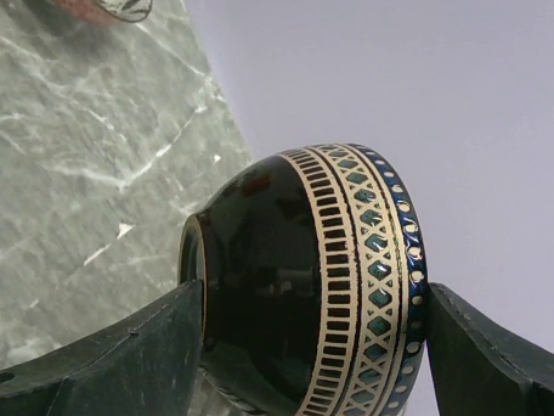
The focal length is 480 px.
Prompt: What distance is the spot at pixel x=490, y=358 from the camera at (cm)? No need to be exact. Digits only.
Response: 8

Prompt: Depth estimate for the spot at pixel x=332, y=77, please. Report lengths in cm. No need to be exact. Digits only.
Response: 61

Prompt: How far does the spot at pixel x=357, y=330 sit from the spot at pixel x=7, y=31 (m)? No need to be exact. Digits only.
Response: 0.35

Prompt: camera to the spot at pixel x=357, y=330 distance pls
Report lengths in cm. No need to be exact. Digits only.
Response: 13

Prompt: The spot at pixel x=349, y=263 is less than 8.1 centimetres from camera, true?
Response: No

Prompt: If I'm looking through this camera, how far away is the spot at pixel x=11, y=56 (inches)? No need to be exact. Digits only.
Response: 14

